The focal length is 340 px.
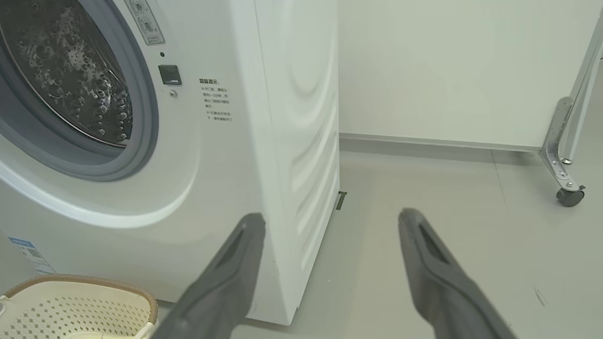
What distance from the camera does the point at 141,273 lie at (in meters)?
0.641

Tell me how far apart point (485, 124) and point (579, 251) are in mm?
411

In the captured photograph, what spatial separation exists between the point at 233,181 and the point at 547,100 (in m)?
0.896

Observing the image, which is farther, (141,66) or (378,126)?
(378,126)

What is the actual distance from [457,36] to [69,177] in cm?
88.8

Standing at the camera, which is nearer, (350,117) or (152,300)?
(152,300)

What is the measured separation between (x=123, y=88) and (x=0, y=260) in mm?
649

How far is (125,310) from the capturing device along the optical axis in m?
0.593

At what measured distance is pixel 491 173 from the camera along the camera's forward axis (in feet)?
3.137

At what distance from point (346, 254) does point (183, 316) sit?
0.721m

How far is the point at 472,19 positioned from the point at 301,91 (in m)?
0.570

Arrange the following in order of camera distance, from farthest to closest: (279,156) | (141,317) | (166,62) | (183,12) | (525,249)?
(525,249), (141,317), (279,156), (166,62), (183,12)

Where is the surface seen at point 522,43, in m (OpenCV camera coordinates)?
(0.563, -0.321, 0.806)

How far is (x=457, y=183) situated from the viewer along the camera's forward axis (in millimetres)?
938

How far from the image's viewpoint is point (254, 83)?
0.375 metres

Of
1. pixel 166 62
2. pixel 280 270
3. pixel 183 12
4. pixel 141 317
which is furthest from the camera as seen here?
pixel 141 317

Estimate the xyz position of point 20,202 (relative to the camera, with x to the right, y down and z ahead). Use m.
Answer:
(-0.484, 0.057, 0.619)

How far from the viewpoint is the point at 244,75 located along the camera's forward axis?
355 millimetres

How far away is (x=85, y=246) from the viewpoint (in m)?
0.641

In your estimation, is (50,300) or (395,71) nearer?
(50,300)

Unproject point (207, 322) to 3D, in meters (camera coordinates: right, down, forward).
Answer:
(-0.019, 0.032, 0.071)

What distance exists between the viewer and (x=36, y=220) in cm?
64.0

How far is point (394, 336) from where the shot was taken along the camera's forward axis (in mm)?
591
